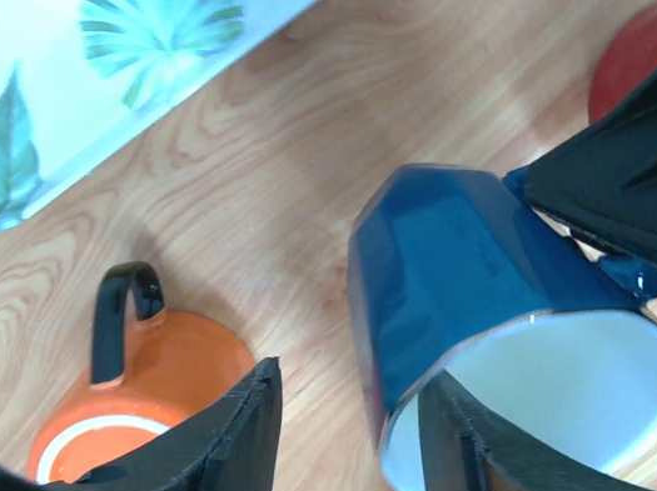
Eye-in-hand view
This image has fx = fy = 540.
1. gap between jaw tips and the orange mug at column 169, row 359 (centimetres)?
11.4
2. Does the handle at column 132, row 275 sit on the left-hand side of the gripper in this picture? True or false?
true
3. What's the range from the camera to the handle at column 132, row 275 (centimetres)?
23.5
